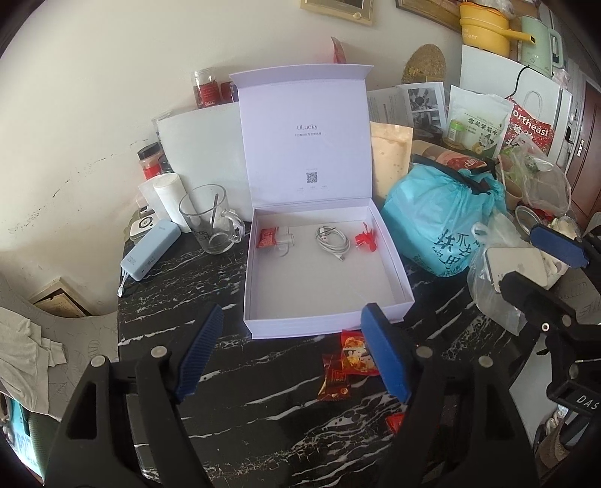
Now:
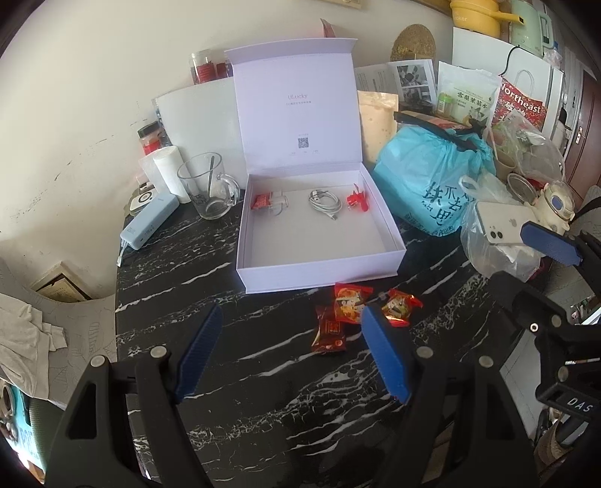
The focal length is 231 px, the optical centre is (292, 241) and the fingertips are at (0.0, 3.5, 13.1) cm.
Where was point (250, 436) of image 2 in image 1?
[258, 473]
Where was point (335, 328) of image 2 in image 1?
[340, 376]
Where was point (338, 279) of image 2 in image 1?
[344, 326]
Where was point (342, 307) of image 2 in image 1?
[348, 357]
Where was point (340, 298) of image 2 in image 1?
[346, 348]
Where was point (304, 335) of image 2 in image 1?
[310, 382]
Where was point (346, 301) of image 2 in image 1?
[353, 351]
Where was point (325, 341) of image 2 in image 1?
[330, 389]
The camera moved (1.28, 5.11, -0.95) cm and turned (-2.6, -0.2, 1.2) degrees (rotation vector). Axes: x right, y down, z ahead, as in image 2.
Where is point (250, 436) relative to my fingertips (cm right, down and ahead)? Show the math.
Same point in image 1: (258, 473)
Lens distortion: too large to triangulate
Estimated depth ≈ 19.4 cm
Right of the camera ≈ -4.9 cm
Down from the camera ≈ 22.8 cm
Offset = (right, down, depth) − fingertips = (-4.9, 22.8, 19.4) − (0.0, 3.5, 13.1) = (-4.9, 19.3, 6.3) cm
Is that point where the fingertips would close? no
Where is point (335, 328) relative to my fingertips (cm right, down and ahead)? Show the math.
Same point in image 1: (340, 376)
Lens distortion: too large to triangulate
Estimated depth ≈ 26.7 cm
Right of the camera ≈ 5.2 cm
Down from the camera ≈ 10.7 cm
Offset = (right, down, depth) − fingertips = (5.2, 10.7, 26.7) − (0.0, 3.5, 13.1) = (5.2, 7.2, 13.6) cm
Is that point where the fingertips would close? no
